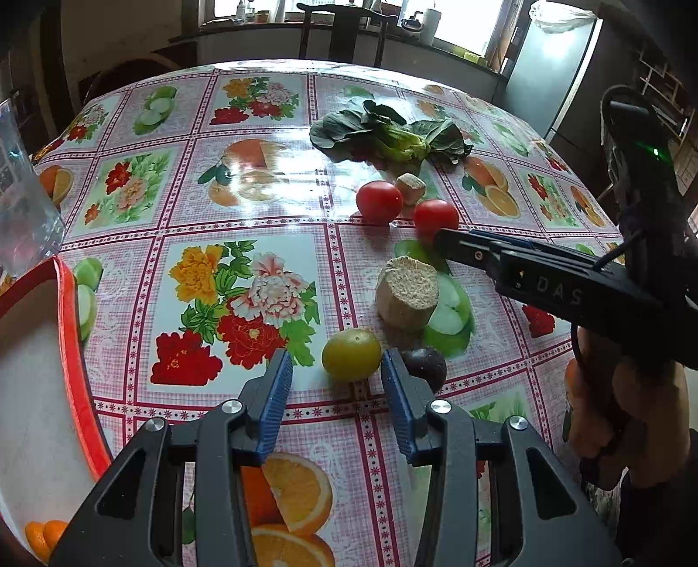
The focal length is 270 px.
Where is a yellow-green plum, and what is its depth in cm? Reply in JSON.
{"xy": [351, 354], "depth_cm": 11.6}
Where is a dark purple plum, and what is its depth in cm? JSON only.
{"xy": [425, 365], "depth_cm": 11.7}
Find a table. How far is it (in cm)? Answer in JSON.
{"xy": [183, 244], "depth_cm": 15.8}
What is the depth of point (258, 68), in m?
0.254
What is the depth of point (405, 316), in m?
0.134
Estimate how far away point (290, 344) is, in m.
0.135
